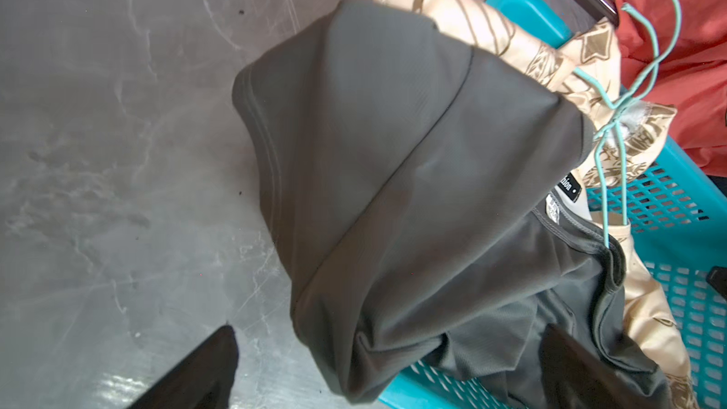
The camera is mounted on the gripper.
**Question:** how far away is the grey shirt at pixel 390,164 from the camera in this shot
I need it in centimetres. Round it.
**Answer:** 13 centimeters

**Question:** Alignment to the grey shirt at pixel 390,164, two components please: lateral and vertical. I need it in centimetres. Round it.
**Answer:** Left by 0 centimeters, then up by 3 centimeters

